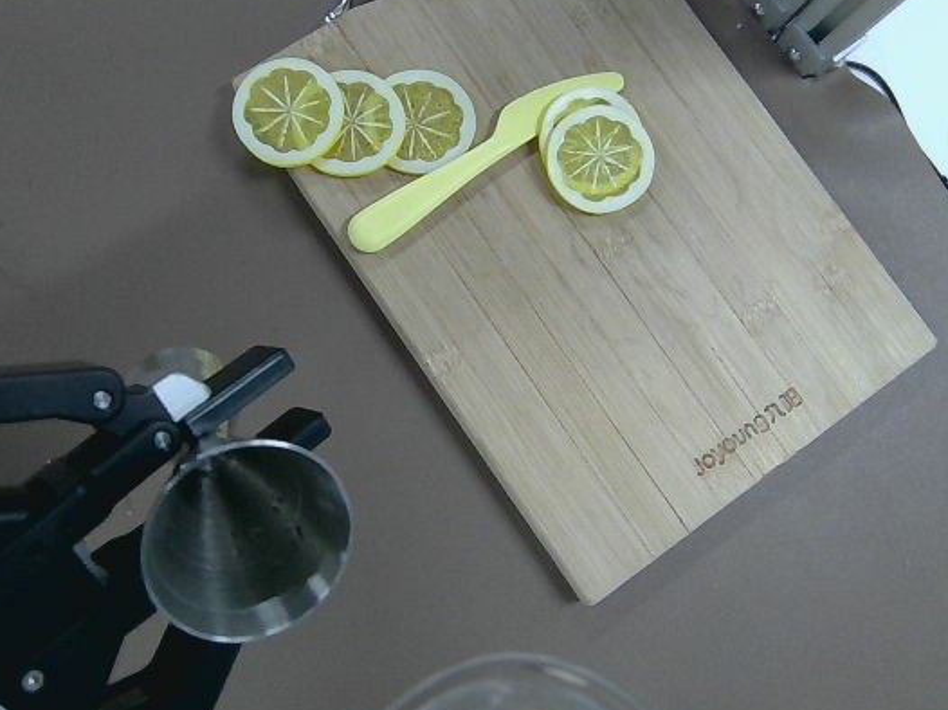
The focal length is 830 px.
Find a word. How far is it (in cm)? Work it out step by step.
Position in the image: (790, 400)
Edges: (697, 471), (799, 393)
Size in pixels = sqrt((799 - 697)^2 + (471 - 393)^2) = 128 px
True size: about 6.9 cm
Distance from the camera = focal length * true size / size in pixels = 830 * 6.9 / 128 = 44.7 cm
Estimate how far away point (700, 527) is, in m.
0.440
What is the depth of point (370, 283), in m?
0.429
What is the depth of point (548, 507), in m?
0.419
